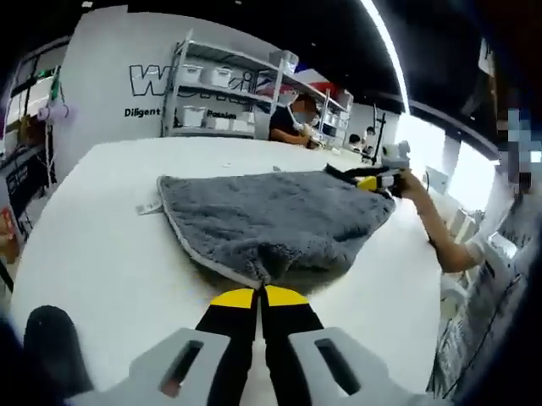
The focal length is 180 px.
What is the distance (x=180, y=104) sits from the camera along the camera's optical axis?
2.105m

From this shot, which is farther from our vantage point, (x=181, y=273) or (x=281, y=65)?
(x=281, y=65)

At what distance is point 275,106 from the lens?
2.504 m

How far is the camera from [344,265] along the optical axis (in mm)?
175

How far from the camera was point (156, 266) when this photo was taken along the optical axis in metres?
0.140

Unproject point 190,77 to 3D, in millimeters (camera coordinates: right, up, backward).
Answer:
(-885, 1508, -1578)

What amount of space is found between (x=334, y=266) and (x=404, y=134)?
7.638m

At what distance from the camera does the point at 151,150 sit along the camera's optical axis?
20.76 inches

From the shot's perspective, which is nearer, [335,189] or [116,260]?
[116,260]

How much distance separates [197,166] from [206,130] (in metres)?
1.863

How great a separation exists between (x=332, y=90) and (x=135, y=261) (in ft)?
19.853

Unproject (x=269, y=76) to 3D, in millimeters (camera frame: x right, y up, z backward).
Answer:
(91, 2416, -2734)

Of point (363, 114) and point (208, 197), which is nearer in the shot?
point (208, 197)

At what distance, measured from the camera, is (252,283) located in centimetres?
12.1

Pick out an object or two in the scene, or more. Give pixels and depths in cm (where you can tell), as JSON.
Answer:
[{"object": "small white tag", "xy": [151, 207], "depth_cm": 22.0}, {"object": "grey plush towel", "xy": [271, 221]}, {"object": "person", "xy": [293, 117], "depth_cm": 155.3}, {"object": "white table", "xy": [102, 245]}]

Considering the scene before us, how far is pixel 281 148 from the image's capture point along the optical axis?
1031 millimetres

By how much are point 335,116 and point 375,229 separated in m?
4.903

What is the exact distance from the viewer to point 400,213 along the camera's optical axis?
1.460ft
